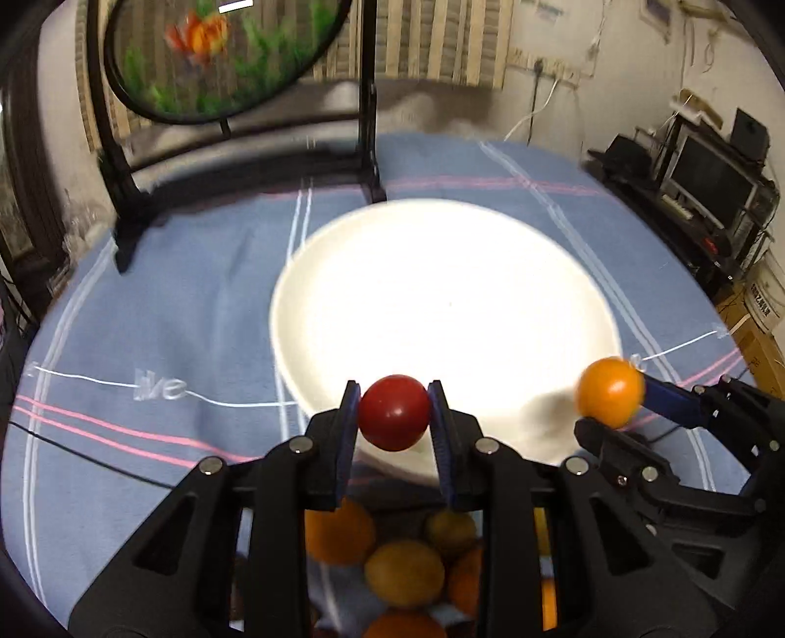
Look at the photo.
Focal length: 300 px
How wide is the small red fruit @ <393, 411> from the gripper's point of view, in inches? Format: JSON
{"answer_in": 1.1}
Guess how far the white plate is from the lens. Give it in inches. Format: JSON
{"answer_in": 9.4}
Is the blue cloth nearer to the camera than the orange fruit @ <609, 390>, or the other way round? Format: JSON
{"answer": "orange fruit"}
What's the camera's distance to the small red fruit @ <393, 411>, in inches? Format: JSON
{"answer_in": 4.2}
